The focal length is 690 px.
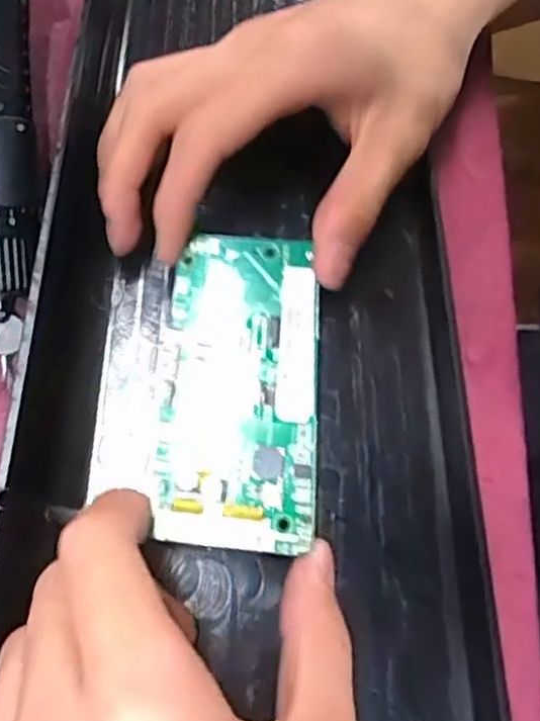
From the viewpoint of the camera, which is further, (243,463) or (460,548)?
(460,548)

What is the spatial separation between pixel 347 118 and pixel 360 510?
0.416ft

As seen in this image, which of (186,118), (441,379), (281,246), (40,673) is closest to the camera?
(40,673)

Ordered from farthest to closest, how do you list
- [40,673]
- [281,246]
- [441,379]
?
[441,379] > [281,246] > [40,673]

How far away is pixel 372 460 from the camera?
0.814 feet

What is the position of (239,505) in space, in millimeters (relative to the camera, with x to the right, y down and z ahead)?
(-10, 39, 219)

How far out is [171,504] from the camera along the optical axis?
21.7 centimetres

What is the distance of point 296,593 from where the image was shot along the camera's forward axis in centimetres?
21.0

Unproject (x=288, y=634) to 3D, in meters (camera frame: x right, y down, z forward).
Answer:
(0.003, 0.066, 0.202)

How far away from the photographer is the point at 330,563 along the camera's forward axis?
0.709ft

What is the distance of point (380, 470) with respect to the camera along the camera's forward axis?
24.8 cm

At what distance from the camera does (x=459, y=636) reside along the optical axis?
23.8 cm

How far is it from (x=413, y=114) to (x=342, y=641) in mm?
158

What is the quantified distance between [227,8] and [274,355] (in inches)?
7.10

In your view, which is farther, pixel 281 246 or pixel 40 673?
pixel 281 246

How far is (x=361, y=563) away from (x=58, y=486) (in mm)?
99

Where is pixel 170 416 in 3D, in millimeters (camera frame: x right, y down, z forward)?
(-32, 15, 225)

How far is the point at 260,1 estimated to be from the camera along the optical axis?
304 millimetres

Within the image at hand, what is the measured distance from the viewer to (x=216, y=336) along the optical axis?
0.230 m

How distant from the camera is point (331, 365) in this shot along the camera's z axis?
255 mm

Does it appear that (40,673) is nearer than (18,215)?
Yes

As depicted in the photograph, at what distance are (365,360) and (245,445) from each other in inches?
2.35

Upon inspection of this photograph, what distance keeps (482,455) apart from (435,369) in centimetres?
3.1
